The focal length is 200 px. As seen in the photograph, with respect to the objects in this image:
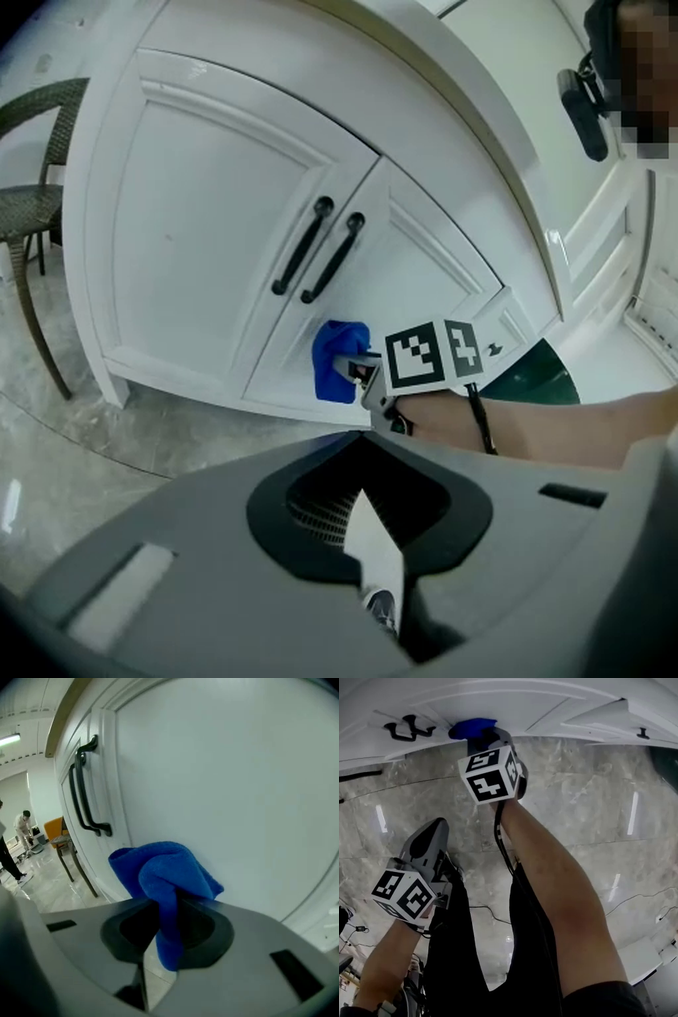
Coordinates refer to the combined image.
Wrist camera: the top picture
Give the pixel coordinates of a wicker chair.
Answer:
(8,212)

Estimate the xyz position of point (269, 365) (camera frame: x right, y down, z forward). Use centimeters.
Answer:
(-11.8, 4.6, 33.3)

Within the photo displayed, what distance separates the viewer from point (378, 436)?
0.097 metres

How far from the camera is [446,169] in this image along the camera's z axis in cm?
15.8

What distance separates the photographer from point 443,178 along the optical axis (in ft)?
0.544

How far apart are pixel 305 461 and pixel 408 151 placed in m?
0.265

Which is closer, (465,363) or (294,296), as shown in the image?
(465,363)

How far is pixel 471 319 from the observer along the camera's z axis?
12.66 inches

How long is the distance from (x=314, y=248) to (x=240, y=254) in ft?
0.277

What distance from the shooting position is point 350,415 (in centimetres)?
49.9

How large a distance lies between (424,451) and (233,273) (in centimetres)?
25.2

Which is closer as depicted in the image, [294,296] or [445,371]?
[445,371]

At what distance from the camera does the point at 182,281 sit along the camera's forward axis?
8.41 inches

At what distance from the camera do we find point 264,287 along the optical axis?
239 mm

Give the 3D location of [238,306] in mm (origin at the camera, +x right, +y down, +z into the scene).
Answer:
(-134, -42, 251)

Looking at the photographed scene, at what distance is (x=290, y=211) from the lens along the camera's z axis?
0.604 feet

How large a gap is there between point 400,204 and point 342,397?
27.8 cm

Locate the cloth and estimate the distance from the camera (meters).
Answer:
[327, 381], 0.310 meters

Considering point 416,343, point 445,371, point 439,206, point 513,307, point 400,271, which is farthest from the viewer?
point 513,307
